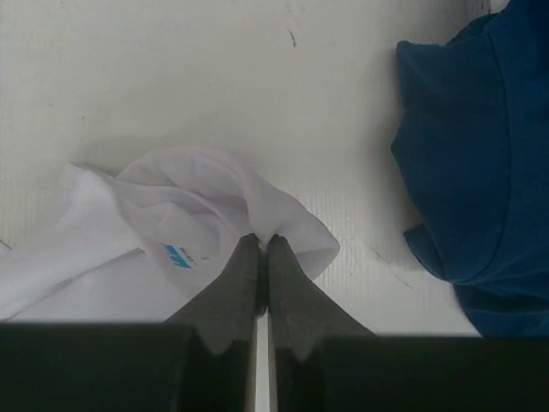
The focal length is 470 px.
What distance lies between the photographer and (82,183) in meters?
0.302

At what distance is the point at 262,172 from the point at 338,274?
0.093 m

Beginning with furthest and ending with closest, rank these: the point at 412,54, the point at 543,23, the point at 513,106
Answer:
1. the point at 412,54
2. the point at 543,23
3. the point at 513,106

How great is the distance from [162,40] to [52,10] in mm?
85

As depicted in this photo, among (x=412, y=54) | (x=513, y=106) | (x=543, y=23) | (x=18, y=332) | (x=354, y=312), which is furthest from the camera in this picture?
(x=354, y=312)

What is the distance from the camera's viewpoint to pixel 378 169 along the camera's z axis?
35.1 cm

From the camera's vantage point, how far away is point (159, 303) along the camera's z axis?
0.295 meters

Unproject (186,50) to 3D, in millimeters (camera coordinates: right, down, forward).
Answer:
(-66, -116, 347)

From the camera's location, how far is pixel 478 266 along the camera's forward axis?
26.2cm

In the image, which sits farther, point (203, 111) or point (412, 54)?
point (203, 111)

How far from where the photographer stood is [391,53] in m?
0.358

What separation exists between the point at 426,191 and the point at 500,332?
129 mm

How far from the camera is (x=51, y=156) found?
33.5cm

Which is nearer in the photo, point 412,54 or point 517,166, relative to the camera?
point 517,166

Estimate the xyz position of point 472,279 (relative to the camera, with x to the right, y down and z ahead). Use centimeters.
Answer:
(11.4, 4.2, 27.3)

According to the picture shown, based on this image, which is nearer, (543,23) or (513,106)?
(513,106)

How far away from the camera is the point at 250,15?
1.155 feet

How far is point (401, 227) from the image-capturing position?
0.349 meters

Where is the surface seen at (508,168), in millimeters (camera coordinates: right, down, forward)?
(119, -19, 240)

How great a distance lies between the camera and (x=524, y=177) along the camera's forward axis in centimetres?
23.8

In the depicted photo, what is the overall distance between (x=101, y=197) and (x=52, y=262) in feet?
0.158

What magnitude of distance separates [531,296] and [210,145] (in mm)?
233

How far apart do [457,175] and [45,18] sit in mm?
309
